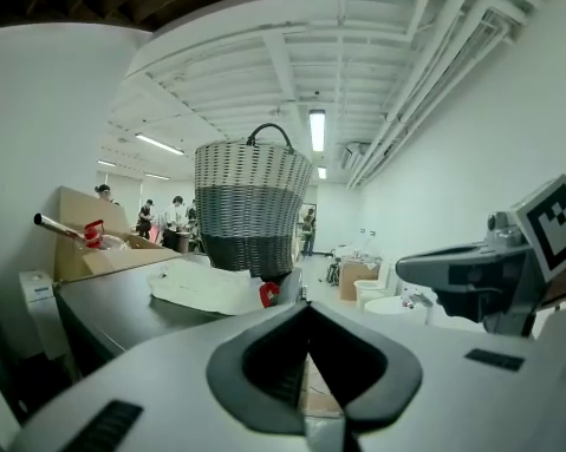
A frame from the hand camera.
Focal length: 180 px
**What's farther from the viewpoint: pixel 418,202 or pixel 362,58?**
Pixel 418,202

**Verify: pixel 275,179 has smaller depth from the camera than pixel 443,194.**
Yep

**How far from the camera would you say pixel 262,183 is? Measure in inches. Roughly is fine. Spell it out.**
Twenty inches

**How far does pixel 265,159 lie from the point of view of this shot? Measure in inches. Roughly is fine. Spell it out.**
Nineteen inches

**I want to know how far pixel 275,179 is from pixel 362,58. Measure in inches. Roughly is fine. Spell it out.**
Seventy inches

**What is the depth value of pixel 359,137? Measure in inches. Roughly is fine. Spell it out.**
One hundred thirteen inches

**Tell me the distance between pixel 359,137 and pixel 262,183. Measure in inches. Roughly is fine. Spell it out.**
One hundred twenty-five inches

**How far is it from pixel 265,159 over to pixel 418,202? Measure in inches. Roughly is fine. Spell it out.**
Eighty-eight inches

